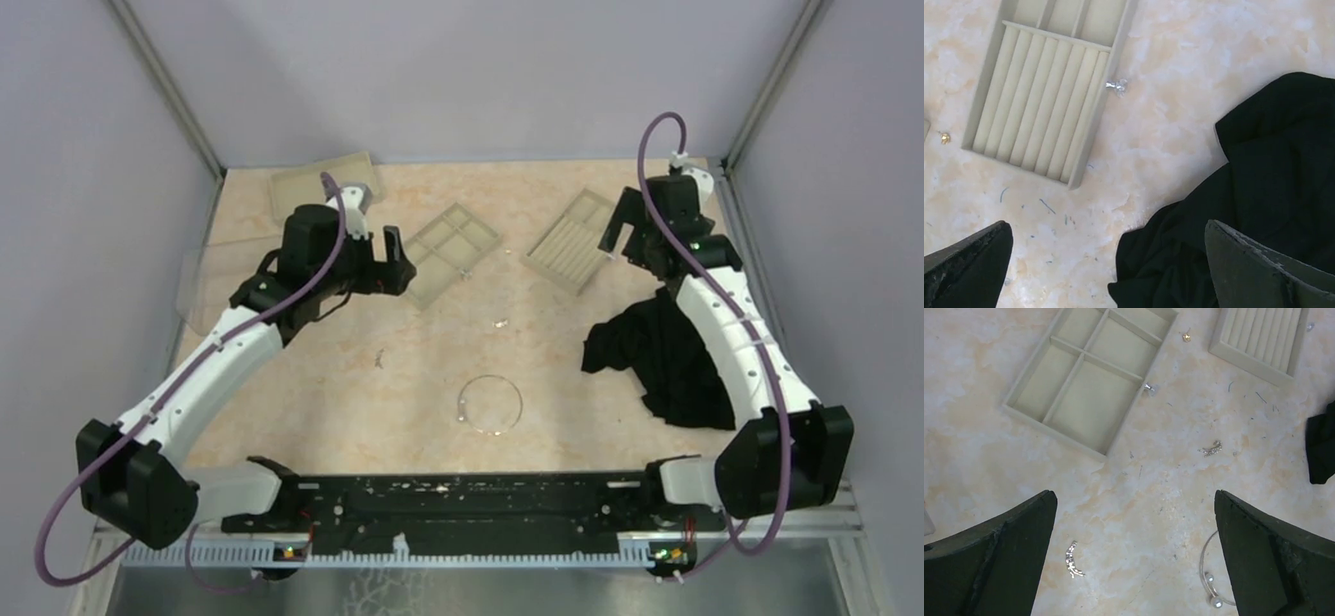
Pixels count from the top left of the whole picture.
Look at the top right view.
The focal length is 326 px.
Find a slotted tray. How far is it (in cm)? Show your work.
Pixel: (1046, 83)
Edge pixels: (985, 57), (1107, 95)
Size in the image = √((1107 - 985)² + (95 - 57)²) = 128 px
Actual size ≈ 13.8 cm
Depth = focal length × actual size / size in the image = 326 × 13.8 / 128 = 35.1 cm
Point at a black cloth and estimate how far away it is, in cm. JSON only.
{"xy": [1308, 203], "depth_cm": 27.2}
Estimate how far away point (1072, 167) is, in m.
0.335
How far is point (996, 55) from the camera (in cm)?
34.8
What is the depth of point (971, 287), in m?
0.105
